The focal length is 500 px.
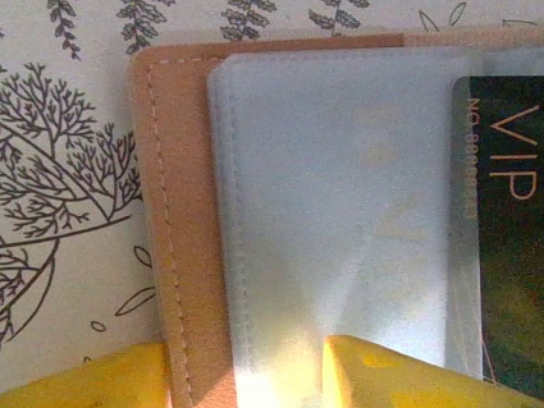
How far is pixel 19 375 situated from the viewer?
3.39 inches

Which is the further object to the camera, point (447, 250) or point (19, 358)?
point (447, 250)

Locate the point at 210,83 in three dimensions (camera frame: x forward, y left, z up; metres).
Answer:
(0.086, 0.011, 0.021)

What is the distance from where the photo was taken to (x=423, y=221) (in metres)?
0.103

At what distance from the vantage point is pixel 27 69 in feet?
0.268

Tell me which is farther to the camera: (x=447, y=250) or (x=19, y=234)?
(x=447, y=250)

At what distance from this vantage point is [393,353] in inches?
3.33

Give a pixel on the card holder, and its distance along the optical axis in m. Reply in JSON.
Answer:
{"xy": [186, 257], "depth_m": 0.091}

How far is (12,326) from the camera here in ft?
0.279

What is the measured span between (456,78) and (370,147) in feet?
0.075

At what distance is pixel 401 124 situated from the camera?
0.097 m

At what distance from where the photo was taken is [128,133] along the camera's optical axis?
3.52 inches

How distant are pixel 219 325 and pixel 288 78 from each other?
0.047m

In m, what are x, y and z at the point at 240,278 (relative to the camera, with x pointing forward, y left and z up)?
(0.093, 0.006, -0.014)

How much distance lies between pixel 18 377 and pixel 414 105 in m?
0.088

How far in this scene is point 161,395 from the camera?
0.088 meters
